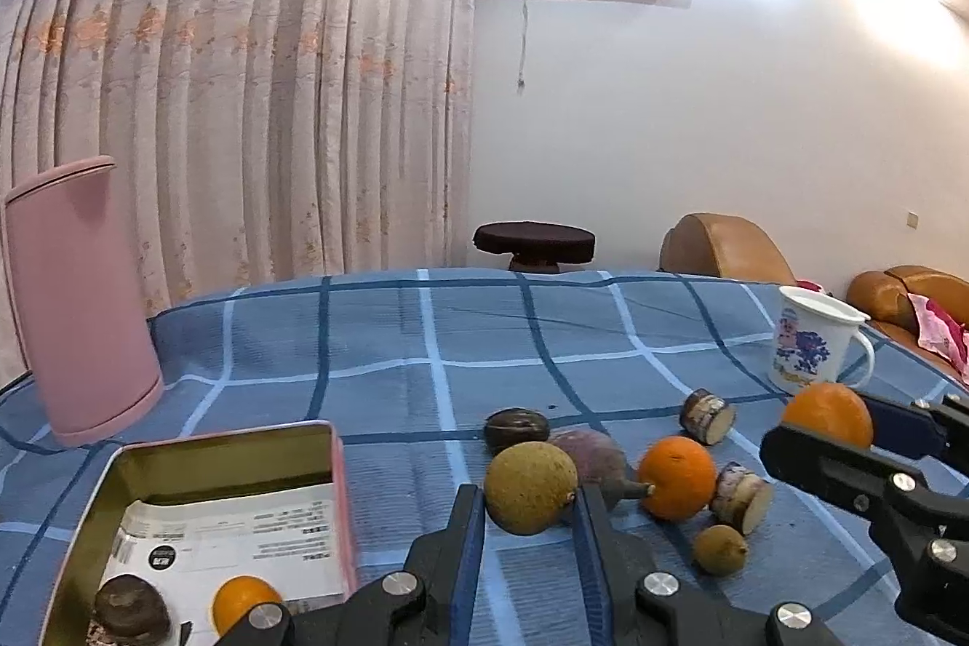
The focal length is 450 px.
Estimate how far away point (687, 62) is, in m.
1.931
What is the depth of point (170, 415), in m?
0.287
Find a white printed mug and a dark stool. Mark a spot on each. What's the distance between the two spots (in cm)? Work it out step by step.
White printed mug: at (816, 327), depth ≈ 35.5 cm
Dark stool: at (541, 248), depth ≈ 209.3 cm
Difference across the image ≈ 62.9 cm
Depth difference = 209.3 − 35.5 = 173.8 cm
Distance = √(difference across the image² + depth difference²) = √(62.9² + 173.8²) = 184.8 cm
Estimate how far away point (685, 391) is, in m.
0.385
